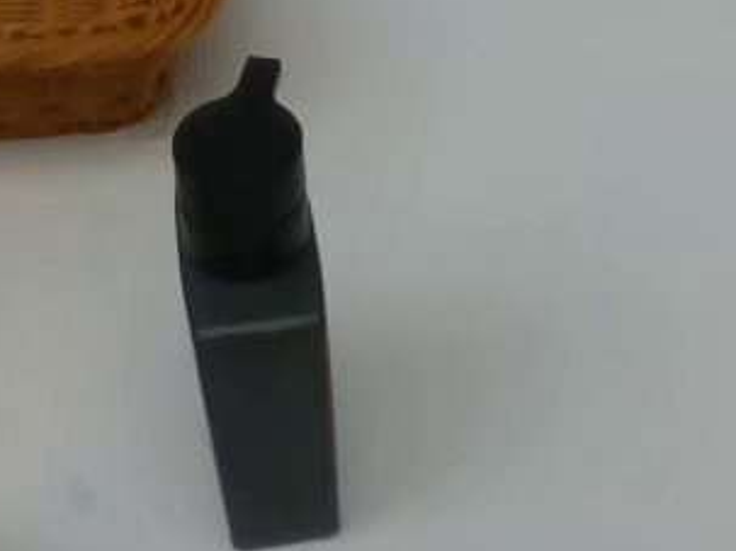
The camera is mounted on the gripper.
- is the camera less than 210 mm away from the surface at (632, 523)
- no
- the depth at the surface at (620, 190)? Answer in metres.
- 0.531 m
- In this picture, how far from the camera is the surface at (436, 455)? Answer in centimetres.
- 45.6 cm
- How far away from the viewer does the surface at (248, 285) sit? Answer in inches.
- 14.3 in
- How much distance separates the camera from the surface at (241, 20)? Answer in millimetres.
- 602 mm
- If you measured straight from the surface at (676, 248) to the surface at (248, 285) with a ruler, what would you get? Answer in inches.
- 7.9 in
